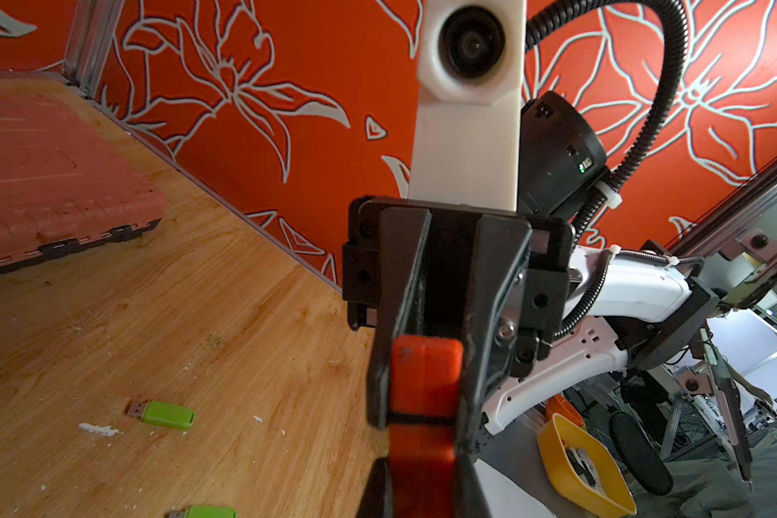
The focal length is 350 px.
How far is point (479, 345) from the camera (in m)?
0.105
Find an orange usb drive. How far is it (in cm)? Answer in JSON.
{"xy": [424, 504], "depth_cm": 8.6}
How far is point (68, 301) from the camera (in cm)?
36.1
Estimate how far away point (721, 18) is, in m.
0.530
